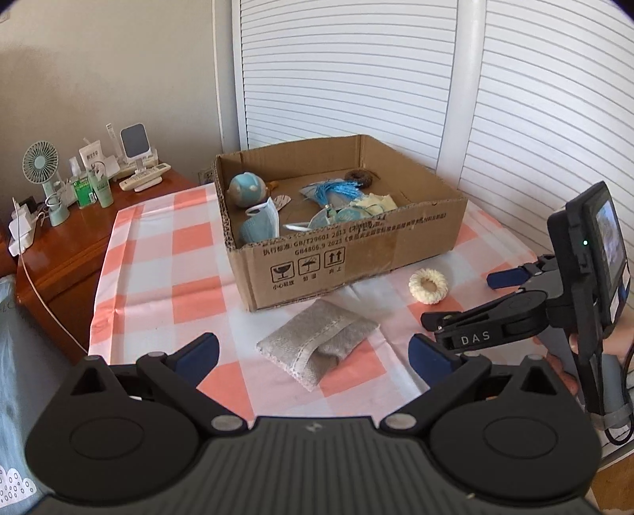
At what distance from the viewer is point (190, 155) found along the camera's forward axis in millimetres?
935

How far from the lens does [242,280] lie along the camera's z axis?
24.3 centimetres

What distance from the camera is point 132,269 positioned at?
31.5cm

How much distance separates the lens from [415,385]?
217 millimetres

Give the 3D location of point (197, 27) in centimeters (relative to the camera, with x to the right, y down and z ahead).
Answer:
(-38.0, -77.4, 66.9)

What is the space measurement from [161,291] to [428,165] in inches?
21.50

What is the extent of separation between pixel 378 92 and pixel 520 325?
0.578m

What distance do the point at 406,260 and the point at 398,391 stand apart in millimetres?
146

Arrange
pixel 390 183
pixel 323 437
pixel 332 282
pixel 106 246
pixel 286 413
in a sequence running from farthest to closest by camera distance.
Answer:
pixel 106 246
pixel 390 183
pixel 332 282
pixel 286 413
pixel 323 437

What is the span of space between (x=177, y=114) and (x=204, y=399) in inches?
39.82

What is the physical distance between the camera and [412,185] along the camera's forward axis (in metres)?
0.379

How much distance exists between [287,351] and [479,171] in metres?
0.460

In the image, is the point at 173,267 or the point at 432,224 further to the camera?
the point at 173,267

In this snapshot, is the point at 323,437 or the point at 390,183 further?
the point at 390,183

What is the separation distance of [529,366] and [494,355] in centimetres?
19.2

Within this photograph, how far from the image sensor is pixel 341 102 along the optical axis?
0.637 meters

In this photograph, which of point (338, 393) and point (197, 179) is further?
point (197, 179)

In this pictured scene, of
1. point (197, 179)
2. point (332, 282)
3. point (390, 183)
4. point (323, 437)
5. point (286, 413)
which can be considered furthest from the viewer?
point (197, 179)

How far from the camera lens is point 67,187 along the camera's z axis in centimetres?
54.0

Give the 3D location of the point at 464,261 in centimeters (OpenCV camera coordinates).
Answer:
(18.4, -0.6, 32.8)

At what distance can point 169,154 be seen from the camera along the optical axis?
2.853ft

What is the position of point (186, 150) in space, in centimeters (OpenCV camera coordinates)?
(-44.7, -40.4, 91.1)

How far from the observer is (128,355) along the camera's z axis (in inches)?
9.02
